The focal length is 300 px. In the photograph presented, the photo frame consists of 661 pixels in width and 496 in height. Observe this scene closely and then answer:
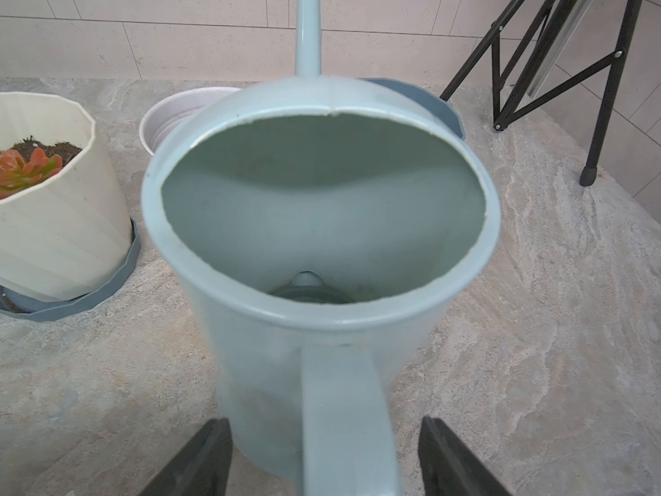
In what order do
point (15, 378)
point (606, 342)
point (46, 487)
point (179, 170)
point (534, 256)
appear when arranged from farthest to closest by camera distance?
1. point (534, 256)
2. point (606, 342)
3. point (15, 378)
4. point (46, 487)
5. point (179, 170)

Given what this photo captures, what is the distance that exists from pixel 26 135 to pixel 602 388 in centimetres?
55.6

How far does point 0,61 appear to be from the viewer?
1.738 feet

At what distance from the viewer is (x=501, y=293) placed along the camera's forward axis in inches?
12.77

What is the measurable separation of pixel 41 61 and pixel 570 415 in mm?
890

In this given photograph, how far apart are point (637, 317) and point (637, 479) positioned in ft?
0.523

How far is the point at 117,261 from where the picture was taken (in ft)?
0.910

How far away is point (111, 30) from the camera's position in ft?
1.708

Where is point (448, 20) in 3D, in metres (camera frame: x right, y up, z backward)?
(0.216, 0.388, -0.568)

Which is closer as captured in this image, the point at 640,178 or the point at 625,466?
the point at 625,466

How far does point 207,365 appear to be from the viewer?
251 mm

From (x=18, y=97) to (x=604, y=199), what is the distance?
26.44 inches

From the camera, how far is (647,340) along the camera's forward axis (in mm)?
309

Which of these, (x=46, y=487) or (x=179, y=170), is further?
(x=46, y=487)

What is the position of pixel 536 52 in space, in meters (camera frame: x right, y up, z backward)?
(0.290, 0.257, -0.438)

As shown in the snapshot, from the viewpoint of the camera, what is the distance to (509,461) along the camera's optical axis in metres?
0.233

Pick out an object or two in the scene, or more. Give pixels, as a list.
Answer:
- watering can (316,320)

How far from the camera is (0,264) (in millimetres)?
203
